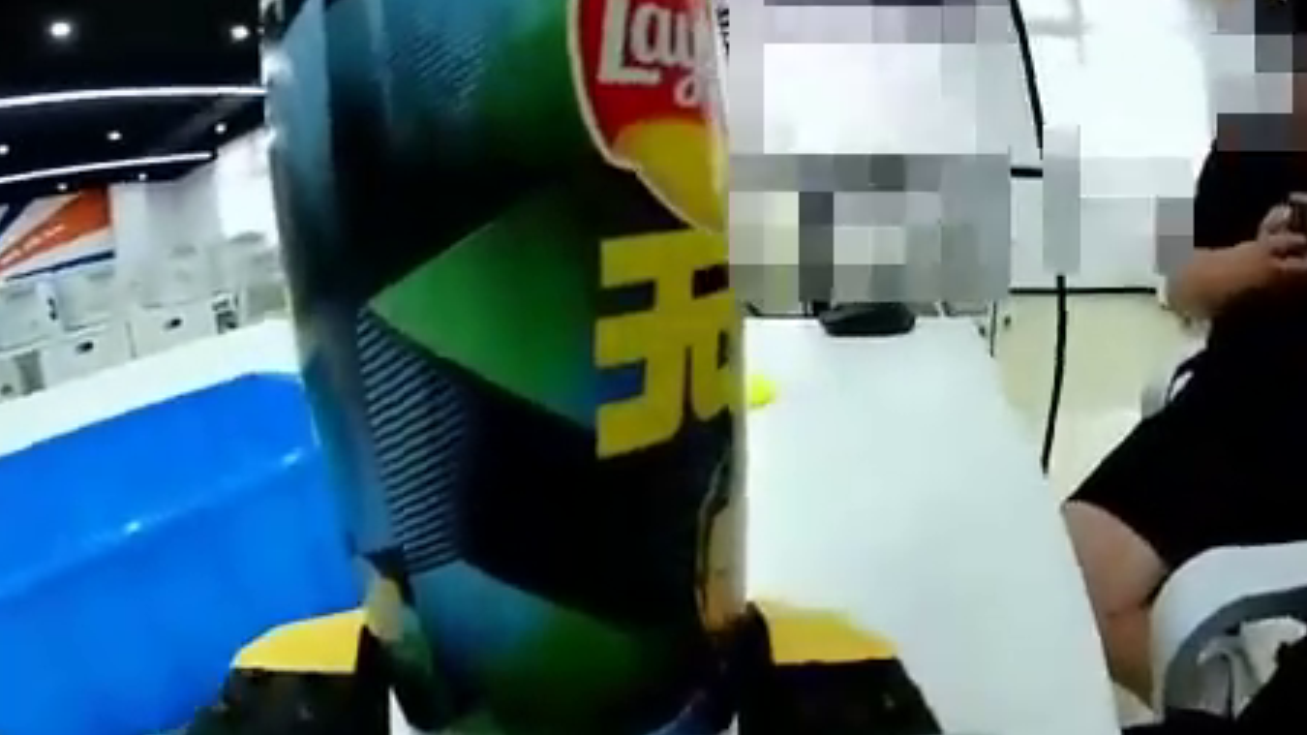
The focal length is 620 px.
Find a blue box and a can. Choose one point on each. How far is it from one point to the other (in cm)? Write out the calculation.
Blue box: pixel (94, 570), depth ≈ 12.9 cm
Can: pixel (489, 62), depth ≈ 6.0 cm
Offset across the image ≈ 16.3 cm
Depth offset = 12.9 - 6.0 = 6.9 cm
Distance = √(offset across the image² + depth offset²) = √(16.3² + 6.9²) = 17.7 cm
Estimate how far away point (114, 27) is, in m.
3.077
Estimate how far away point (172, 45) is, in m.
3.683
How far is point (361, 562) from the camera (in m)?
0.075
